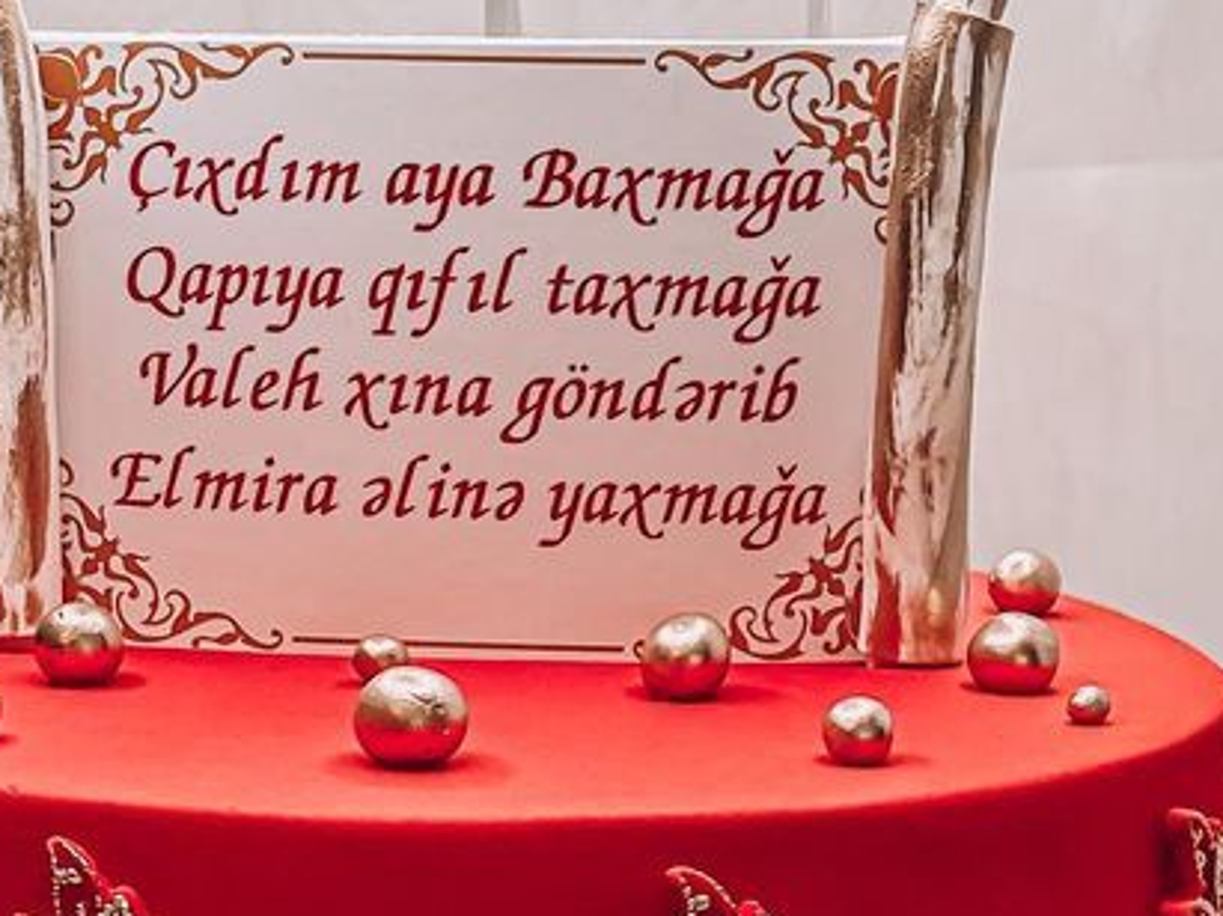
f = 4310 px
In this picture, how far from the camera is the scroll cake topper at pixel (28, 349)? roughly 86.9 cm
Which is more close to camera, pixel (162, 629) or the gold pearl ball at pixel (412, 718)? the gold pearl ball at pixel (412, 718)
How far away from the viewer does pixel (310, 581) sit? roughly 88.0 cm
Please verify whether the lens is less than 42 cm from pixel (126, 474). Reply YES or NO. NO
